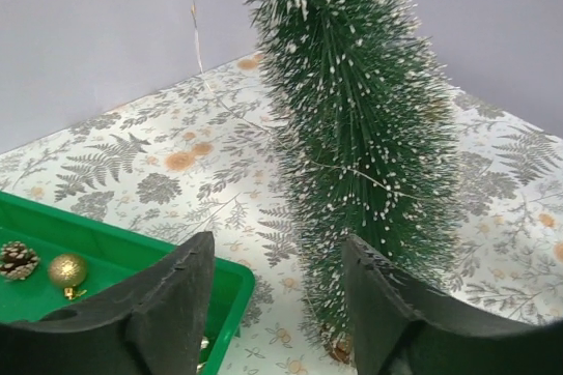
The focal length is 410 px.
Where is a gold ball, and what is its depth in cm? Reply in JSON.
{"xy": [67, 269], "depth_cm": 42.1}
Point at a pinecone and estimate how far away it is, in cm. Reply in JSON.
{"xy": [19, 258], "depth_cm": 42.7}
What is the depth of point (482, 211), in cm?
54.2
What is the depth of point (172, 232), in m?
0.501
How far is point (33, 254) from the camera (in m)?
0.446
